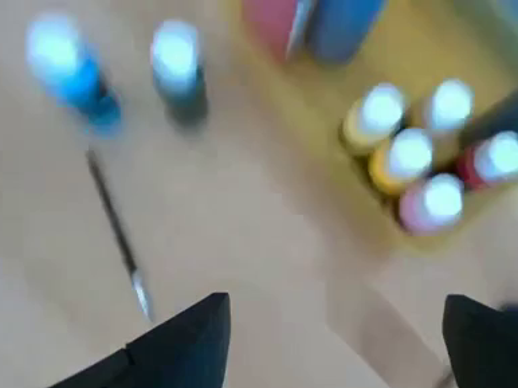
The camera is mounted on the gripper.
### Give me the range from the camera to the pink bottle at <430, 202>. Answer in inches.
10.9

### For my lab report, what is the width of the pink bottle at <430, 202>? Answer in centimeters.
3.2

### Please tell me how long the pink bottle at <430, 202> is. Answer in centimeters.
4.6

